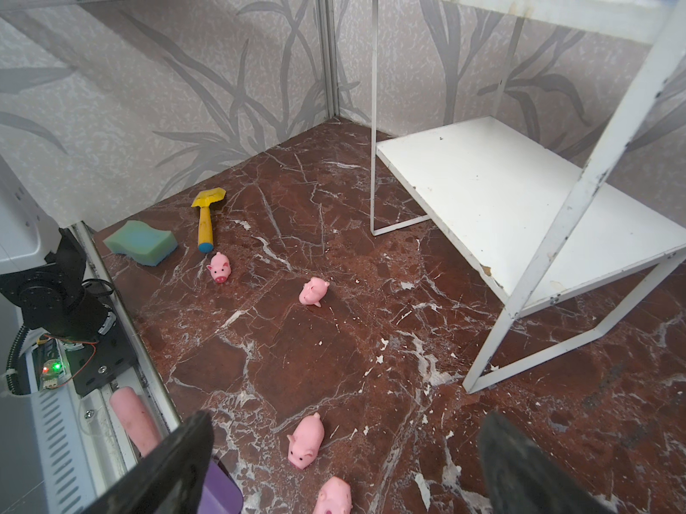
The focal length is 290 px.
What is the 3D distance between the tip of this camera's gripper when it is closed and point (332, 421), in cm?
27.3

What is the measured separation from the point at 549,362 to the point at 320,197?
47.4 centimetres

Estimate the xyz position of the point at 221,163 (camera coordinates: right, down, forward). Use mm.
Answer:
(-331, -237, 789)

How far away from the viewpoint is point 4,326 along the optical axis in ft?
1.47

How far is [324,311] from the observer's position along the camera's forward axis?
43.4 centimetres

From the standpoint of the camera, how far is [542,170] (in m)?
0.35

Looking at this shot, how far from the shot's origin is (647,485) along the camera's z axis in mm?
280

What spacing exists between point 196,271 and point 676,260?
62.4cm

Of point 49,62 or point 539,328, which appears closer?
point 539,328

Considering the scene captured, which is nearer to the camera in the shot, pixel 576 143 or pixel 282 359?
pixel 282 359

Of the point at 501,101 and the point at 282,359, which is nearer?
the point at 282,359

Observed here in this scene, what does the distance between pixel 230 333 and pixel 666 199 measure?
74.8cm

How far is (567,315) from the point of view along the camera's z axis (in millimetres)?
406

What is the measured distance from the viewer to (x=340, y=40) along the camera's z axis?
0.81 meters

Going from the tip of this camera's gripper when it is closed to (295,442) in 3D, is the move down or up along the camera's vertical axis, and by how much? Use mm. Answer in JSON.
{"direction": "down", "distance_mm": 130}

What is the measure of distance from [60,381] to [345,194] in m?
0.53

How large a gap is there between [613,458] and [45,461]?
0.61 metres

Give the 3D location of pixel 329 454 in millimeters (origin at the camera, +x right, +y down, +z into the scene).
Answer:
(-14, 201, 313)

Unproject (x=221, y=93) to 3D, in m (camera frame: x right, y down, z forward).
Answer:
(-0.298, -0.376, 0.713)

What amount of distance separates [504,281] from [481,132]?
26.6cm

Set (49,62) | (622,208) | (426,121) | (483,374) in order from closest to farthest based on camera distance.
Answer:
1. (622,208)
2. (483,374)
3. (49,62)
4. (426,121)

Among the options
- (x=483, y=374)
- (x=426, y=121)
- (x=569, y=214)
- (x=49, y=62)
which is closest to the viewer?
(x=569, y=214)

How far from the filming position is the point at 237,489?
0.968 feet

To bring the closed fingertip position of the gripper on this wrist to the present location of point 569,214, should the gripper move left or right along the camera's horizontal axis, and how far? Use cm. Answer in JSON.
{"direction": "right", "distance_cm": 13.1}

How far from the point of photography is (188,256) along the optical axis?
0.53m

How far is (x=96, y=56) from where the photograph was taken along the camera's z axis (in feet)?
1.76

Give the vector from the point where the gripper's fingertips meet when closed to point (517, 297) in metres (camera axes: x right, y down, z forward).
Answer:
(0.135, -0.021, 0.129)
